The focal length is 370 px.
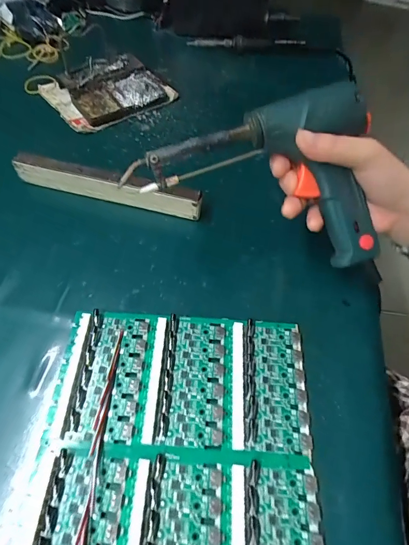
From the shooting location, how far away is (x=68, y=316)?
1.029 ft

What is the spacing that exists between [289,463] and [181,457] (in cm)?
7.5

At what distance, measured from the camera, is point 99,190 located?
377 millimetres

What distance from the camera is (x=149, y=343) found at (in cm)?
29.7

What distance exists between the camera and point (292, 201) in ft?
0.968

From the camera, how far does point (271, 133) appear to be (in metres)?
0.281

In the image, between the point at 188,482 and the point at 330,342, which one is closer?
the point at 188,482

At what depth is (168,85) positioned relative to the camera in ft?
1.619

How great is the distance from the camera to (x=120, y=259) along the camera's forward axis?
0.350 metres

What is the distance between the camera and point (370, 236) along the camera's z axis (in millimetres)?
303

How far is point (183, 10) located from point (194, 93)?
0.570 ft

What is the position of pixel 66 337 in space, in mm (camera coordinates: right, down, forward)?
(-114, 53, 302)

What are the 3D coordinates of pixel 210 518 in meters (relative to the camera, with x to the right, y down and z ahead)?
(0.004, 0.157, 0.234)

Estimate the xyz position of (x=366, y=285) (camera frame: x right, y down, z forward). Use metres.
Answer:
(0.145, 0.011, 0.330)

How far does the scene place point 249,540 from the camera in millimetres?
225

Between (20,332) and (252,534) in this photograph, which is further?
(20,332)

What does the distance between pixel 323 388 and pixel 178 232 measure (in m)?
0.195

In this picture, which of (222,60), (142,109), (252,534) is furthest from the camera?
(222,60)

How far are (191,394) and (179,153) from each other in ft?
0.598

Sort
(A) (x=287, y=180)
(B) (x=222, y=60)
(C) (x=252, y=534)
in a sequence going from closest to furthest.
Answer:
(C) (x=252, y=534), (A) (x=287, y=180), (B) (x=222, y=60)

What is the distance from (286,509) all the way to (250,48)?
1.888ft

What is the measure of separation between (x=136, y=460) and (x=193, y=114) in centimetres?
40.1
